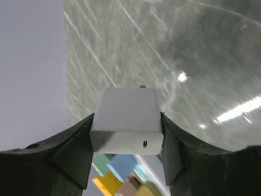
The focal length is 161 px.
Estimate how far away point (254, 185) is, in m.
0.034
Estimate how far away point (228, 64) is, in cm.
13.6
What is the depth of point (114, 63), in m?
0.244
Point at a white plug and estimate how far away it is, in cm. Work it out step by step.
Position in the image: (126, 120)
Edge pixels: (93, 119), (161, 121)
Span in the image = √((161 - 93)² + (121 - 119)²) = 68 px
Actual span ≈ 5.3 cm
Distance from the camera = focal length · actual span / span in the image = 161 · 5.3 / 68 = 12.5 cm
